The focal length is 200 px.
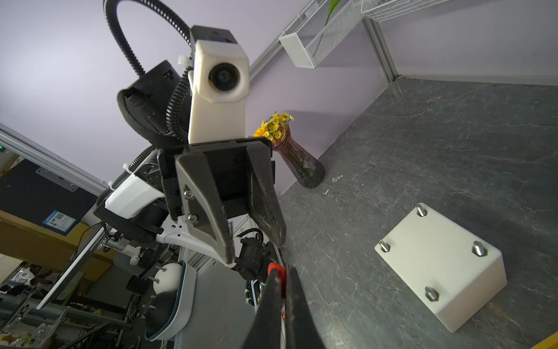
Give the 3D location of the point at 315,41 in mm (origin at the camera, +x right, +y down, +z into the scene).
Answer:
(93, -323, 528)

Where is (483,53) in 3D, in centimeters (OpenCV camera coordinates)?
(50.5, -27.1, 48.6)

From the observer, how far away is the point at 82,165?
23.95 inches

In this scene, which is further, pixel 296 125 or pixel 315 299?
pixel 296 125

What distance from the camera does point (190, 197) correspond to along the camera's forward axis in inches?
5.67

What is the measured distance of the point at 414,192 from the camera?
45.5 centimetres

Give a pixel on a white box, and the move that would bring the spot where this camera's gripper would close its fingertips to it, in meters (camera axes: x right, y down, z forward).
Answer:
(437, 266), offset (0.215, 0.073, 0.172)

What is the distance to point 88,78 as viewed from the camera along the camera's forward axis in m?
0.535

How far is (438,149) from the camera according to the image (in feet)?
1.564

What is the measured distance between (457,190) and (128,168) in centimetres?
61.6

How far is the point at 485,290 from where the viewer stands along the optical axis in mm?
268

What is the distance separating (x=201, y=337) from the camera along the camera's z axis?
0.629 m

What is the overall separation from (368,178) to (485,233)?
0.854 feet

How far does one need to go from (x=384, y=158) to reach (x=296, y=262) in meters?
0.375

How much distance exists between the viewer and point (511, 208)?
33.3 cm

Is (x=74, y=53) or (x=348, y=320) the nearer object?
(x=348, y=320)

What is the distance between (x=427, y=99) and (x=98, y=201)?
855mm
